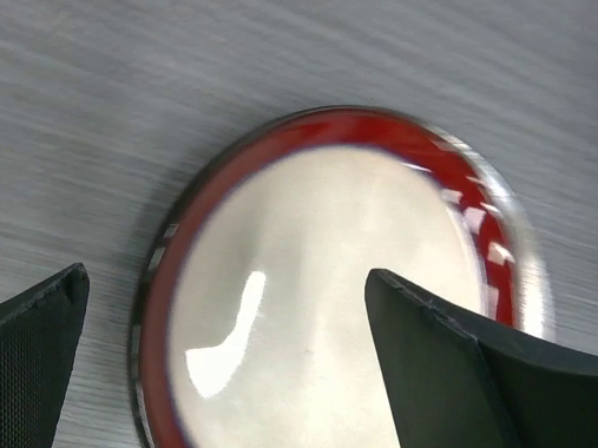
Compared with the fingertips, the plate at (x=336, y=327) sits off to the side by 0.052 meters right.
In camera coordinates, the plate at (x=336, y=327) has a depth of 0.236 meters.
